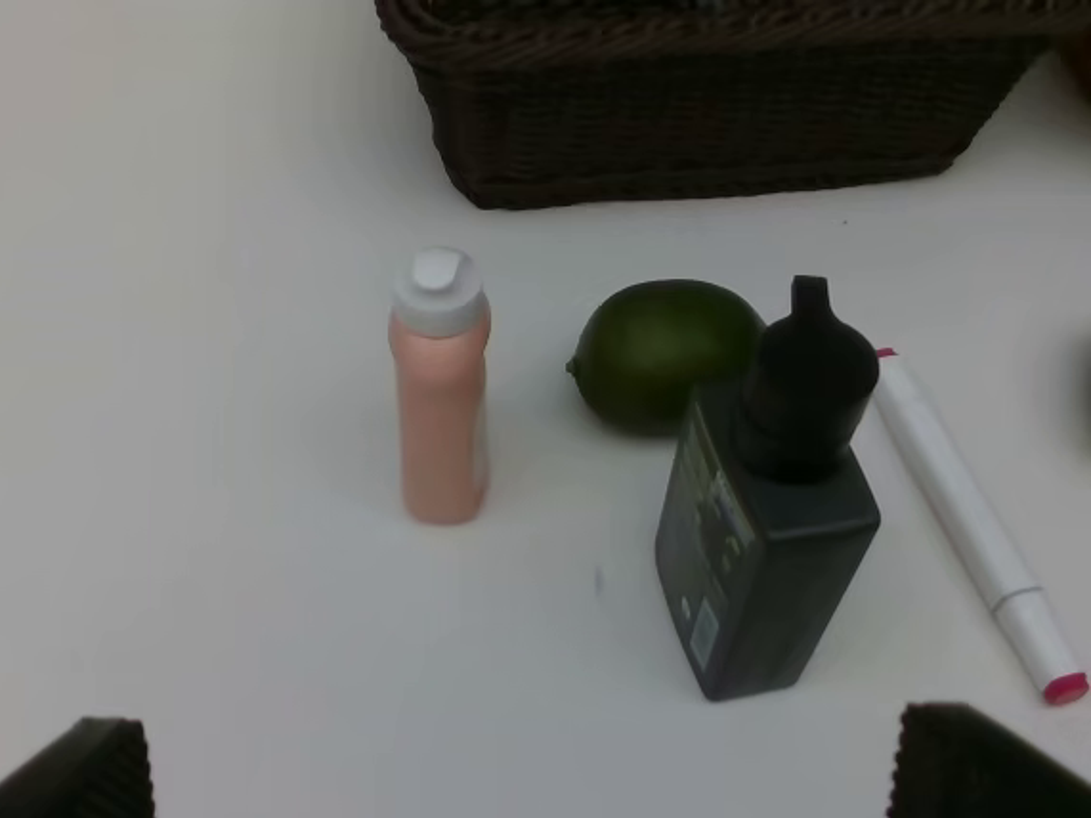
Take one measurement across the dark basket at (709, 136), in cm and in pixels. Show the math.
Real span ~ 24.8 cm
Edges: (427, 105), (1000, 105)
Span in the image = 1000 - 427 = 573 px
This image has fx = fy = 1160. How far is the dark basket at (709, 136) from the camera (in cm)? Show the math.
Depth = focal length * real span / span in the image = 1160 * 24.8 / 573 = 50.2 cm
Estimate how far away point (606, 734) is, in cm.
38.7
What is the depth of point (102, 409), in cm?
46.9
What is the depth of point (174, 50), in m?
0.62
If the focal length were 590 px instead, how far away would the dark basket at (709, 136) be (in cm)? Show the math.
Depth = focal length * real span / span in the image = 590 * 24.8 / 573 = 25.5 cm
